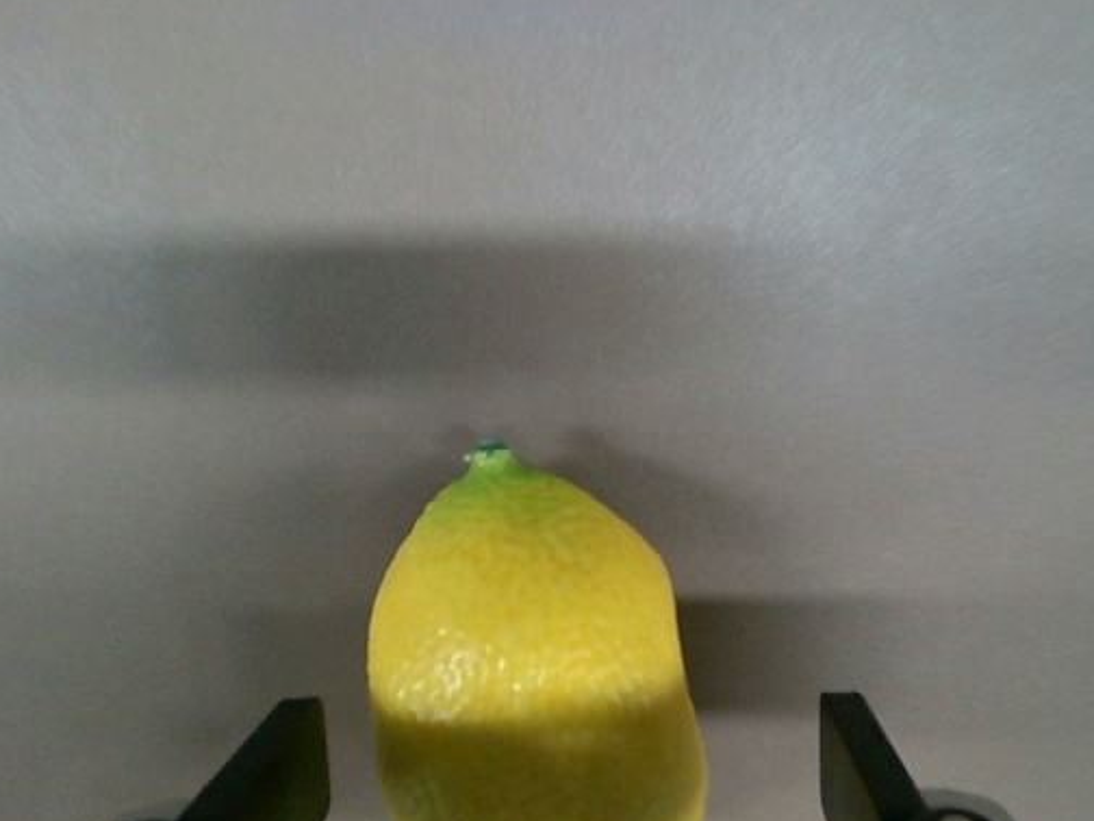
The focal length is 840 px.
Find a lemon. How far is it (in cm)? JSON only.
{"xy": [535, 724], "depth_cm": 13.3}
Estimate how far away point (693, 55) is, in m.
0.16
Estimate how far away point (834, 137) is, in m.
0.17
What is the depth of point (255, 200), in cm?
17.1
